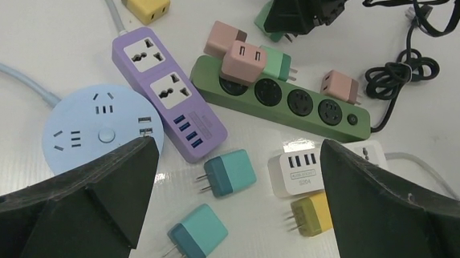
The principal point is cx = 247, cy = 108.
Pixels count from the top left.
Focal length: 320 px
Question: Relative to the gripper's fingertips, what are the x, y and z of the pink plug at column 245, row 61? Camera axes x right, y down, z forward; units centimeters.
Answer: (0.2, -6.6, 18.1)

